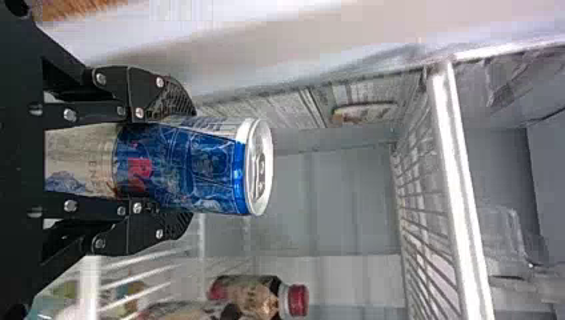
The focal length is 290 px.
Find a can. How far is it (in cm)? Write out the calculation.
Pixel: (193, 163)
Edge pixels: (157, 200), (160, 122)
Size in the image = sqrt((160 - 157)^2 + (200 - 122)^2) = 78 px
Real size ≈ 3.7 cm
Depth = focal length * real size / size in the image = 290 * 3.7 / 78 = 13.8 cm
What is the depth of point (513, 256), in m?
0.172
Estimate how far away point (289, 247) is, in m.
0.542
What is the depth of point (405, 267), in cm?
46.2
